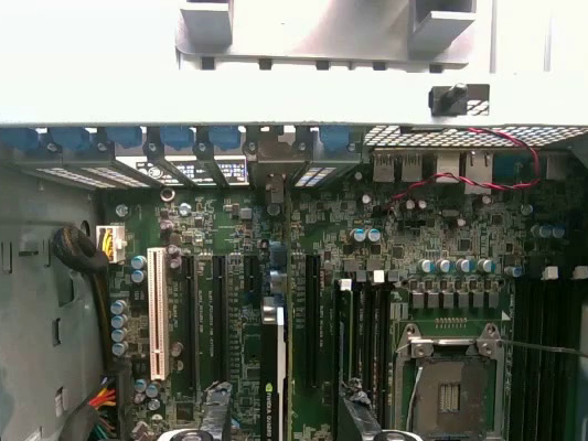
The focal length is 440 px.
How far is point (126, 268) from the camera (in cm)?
28.9
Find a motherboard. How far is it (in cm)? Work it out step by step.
Position in the image: (306, 297)
Edges: (116, 355), (516, 330)
Apparent span = sqrt((516 - 116)**2 + (355 - 330)**2) = 401 px
Physical span ~ 27.2 cm
Distance from the camera = focal length * physical span / apparent span = 440 * 27.2 / 401 = 29.8 cm
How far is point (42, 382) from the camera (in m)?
0.22
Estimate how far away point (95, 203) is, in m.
0.28
